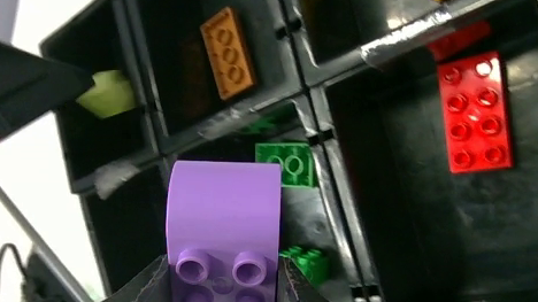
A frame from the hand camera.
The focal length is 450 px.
Quick question, how long is the red brick at 475,109? A rough figure will do. Answer in a sentence.
At full length, the red brick at 475,109 measures close to 7 centimetres.
How much distance lies between the orange brick at 224,49 and the red brick at 475,109, point to point? A rough figure will do. Answer in a sentence.
The Euclidean distance from the orange brick at 224,49 to the red brick at 475,109 measures 19 centimetres.
Need depth of the red brick at 475,109 from the camera. A rough figure will do. Answer in a sentence.
The distance between the lens and the red brick at 475,109 is 26 centimetres.
